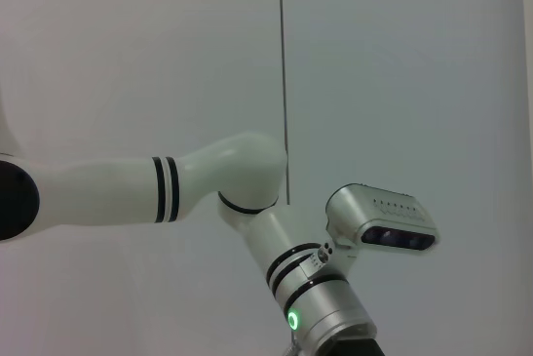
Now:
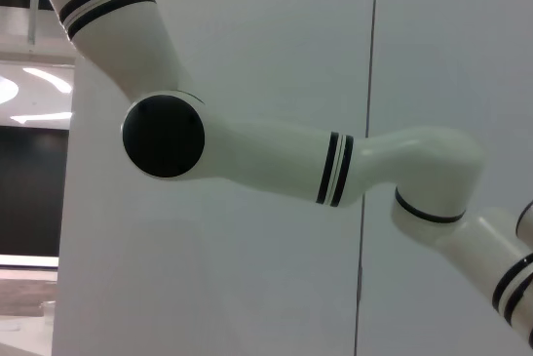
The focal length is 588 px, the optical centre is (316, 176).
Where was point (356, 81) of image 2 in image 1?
[271, 85]
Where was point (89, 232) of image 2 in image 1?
[8, 263]
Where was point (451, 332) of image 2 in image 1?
[385, 321]
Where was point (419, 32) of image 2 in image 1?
[329, 32]
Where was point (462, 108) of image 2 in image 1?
[378, 103]
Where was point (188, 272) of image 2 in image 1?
[116, 293]
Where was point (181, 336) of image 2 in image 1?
out of view
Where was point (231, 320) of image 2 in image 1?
[165, 336]
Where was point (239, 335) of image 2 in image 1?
[174, 349]
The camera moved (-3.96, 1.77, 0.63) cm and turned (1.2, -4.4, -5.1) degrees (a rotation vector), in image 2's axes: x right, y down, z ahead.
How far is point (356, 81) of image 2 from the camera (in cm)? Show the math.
Match in image 1: (271, 85)
Lens distortion: small
Corrected for the turn = (271, 85) rotated by (-1.2, 4.4, 5.1) degrees = (324, 96)
Shift in x = 324 - 356 = -32 px
Pixels from centre = 324 - 316 = 8 px
Depth = (focal length · move right - pixels from centre · move ahead) / shift = (588 · (-3.96) - 8 · 0.63) / (-32) = (-2328.48 - 5.04) / (-32) = -2333.52 / (-32) = 72.9 cm
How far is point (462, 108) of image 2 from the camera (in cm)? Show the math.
Match in image 1: (378, 103)
Lens distortion: small
Corrected for the turn = (378, 103) rotated by (-1.2, 4.4, 5.1) degrees = (430, 123)
Shift in x = 430 - 462 = -32 px
Pixels from centre = 430 - 316 = 114 px
Depth = (focal length · move right - pixels from centre · move ahead) / shift = (588 · (-3.96) - 114 · 0.63) / (-32) = (-2328.48 - 71.82) / (-32) = -2400.3 / (-32) = 75.0 cm
